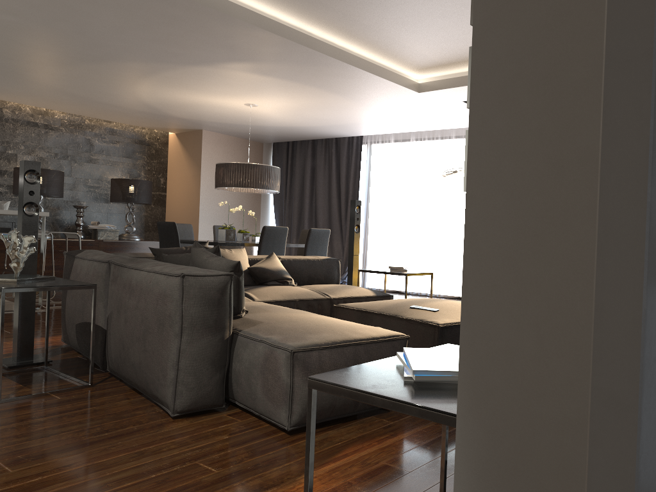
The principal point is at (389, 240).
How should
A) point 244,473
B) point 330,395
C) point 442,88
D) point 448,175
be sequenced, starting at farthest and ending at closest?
point 448,175
point 442,88
point 330,395
point 244,473

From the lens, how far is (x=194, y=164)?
9.13 meters

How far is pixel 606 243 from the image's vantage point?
342 millimetres

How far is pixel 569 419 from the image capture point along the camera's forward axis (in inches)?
25.9

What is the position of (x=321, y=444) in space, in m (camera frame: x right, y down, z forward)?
(-0.29, 0.86, 2.37)

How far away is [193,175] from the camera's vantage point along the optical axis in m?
9.14

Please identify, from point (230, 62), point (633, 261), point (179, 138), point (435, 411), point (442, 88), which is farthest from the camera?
point (179, 138)

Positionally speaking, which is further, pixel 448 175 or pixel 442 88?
pixel 448 175

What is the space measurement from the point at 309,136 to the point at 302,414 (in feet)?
24.0

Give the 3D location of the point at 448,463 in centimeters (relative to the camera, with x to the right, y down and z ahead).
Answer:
(23, 88, 223)

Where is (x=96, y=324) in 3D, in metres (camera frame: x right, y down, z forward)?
(-1.79, 0.51, 3.44)

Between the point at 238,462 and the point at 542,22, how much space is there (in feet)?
6.51

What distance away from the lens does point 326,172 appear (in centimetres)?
974

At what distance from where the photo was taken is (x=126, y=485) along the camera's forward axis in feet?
6.29

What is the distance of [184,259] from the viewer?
338 cm

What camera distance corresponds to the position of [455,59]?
5621 mm

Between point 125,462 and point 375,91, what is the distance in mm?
4882

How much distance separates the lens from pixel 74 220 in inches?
332

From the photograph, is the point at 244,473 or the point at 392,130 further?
the point at 392,130

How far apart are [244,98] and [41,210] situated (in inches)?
135

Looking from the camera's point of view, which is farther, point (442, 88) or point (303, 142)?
point (303, 142)

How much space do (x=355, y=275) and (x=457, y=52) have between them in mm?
2454

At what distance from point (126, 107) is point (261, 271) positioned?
172 inches
